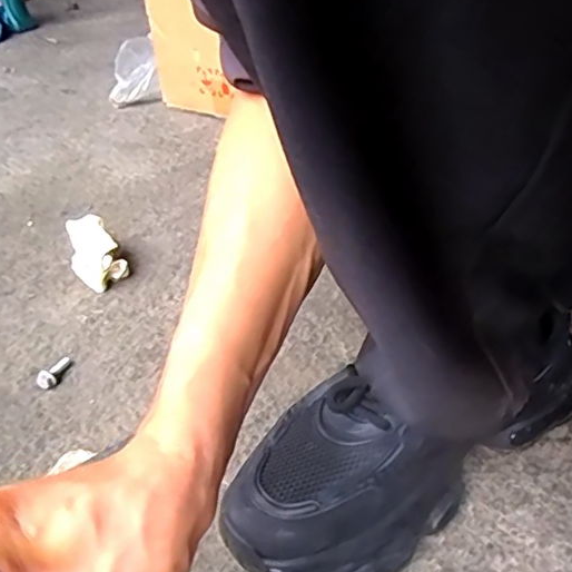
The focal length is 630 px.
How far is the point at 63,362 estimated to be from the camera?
1.793 ft

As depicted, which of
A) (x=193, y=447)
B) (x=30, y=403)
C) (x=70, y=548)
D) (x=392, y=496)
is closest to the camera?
(x=70, y=548)

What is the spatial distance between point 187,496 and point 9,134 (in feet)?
3.128

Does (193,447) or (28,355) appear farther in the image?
(28,355)

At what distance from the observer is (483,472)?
0.421 m

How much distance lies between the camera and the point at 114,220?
767 mm

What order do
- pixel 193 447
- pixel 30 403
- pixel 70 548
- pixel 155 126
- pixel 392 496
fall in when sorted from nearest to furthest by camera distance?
pixel 70 548 < pixel 193 447 < pixel 392 496 < pixel 30 403 < pixel 155 126

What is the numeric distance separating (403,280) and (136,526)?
0.133 metres

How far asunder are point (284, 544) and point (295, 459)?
0.047 meters

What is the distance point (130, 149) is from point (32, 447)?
1.901 feet

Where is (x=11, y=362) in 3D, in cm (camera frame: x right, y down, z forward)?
(-24.1, 6.8, 55.8)

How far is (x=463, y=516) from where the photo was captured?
15.50 inches

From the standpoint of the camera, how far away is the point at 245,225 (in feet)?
1.011

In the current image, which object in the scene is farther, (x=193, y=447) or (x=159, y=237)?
(x=159, y=237)

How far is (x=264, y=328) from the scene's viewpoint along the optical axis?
299mm

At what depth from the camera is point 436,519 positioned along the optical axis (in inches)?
14.91

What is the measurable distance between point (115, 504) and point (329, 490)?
0.141 meters

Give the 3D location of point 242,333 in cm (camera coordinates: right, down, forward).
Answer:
(-2.0, 2.2, 29.0)

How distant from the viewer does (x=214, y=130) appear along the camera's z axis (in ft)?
3.190

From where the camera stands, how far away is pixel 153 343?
56.1 centimetres

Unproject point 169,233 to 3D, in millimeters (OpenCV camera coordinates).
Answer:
(-132, -59, 721)

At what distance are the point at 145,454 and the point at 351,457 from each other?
0.137 m

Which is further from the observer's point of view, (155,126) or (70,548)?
(155,126)
